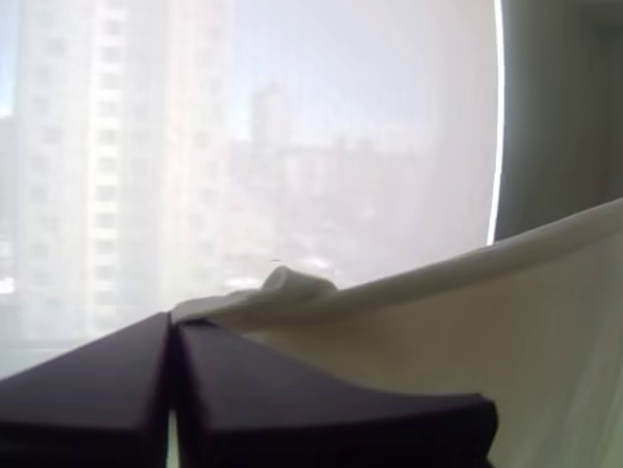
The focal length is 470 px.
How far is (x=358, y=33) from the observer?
948 mm

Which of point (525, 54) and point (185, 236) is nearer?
point (185, 236)

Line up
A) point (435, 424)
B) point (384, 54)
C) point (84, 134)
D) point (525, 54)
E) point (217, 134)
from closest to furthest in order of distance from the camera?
point (435, 424) → point (84, 134) → point (217, 134) → point (384, 54) → point (525, 54)

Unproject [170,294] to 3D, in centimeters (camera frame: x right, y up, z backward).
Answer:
(-25.7, -11.4, -83.7)

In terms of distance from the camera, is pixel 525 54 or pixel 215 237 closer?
pixel 215 237

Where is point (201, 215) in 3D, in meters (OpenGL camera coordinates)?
(-0.199, 0.033, -0.839)

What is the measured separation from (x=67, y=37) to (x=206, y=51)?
251 millimetres

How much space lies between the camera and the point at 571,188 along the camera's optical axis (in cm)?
116.0

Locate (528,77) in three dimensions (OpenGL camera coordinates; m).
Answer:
(0.644, 0.412, -1.193)

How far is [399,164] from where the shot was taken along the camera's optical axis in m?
1.060

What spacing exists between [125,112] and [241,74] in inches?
9.02

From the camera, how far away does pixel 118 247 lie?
0.770 metres

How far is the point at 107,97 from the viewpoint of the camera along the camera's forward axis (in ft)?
2.333

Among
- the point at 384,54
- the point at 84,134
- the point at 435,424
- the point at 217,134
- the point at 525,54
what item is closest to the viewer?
the point at 435,424

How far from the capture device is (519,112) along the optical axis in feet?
4.019

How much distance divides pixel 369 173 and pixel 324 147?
130 mm

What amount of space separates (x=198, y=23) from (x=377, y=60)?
409mm

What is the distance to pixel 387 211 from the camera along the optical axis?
3.495 ft

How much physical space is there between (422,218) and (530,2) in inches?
27.98

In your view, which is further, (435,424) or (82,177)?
(82,177)

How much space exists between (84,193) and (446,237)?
87.1 centimetres

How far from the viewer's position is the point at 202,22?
77.3 centimetres

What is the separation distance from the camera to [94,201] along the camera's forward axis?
734mm
